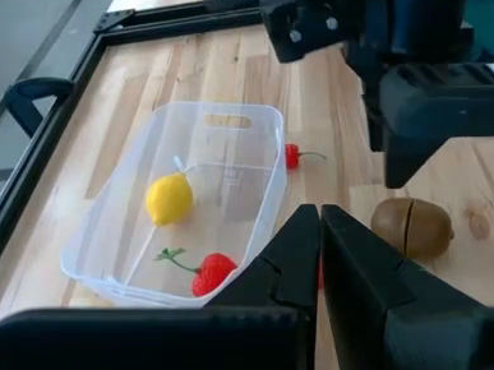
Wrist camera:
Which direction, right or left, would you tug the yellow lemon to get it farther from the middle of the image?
left
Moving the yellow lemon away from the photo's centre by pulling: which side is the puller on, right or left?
left
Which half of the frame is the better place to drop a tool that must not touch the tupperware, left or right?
right
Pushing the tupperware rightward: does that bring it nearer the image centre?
yes
